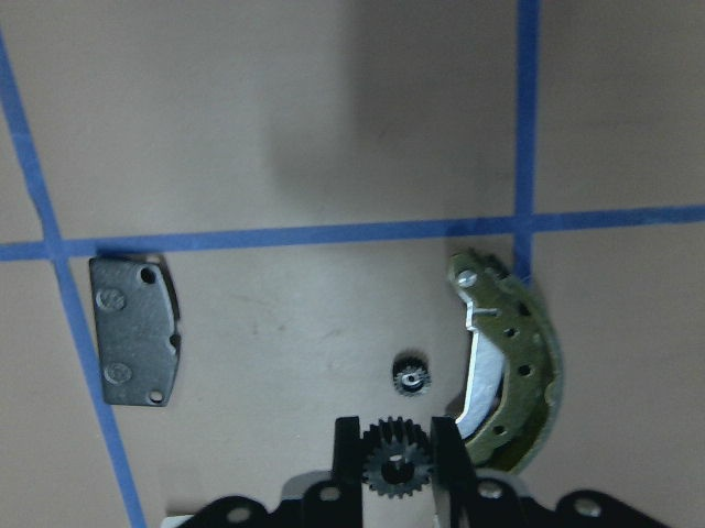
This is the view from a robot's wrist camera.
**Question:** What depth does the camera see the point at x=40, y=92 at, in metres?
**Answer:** Roughly 0.240 metres

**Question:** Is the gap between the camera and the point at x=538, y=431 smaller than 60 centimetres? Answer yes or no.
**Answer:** Yes

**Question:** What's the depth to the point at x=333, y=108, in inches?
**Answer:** Roughly 9.6 inches

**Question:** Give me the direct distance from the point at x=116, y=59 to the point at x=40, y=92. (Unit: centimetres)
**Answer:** Roughly 4.1 centimetres

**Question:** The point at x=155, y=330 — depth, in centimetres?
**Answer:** Roughly 27.7 centimetres

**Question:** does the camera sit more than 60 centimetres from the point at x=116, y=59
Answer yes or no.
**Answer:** No

